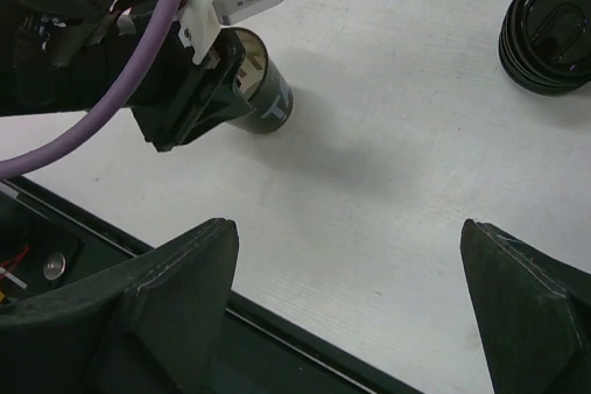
Sliding the black lid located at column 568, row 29 straight sideways out of the frame, which way is the shorter trip, left or right? Right
If the gripper needs to retreat from the black lid, does it go left or right from the camera's viewpoint? Left
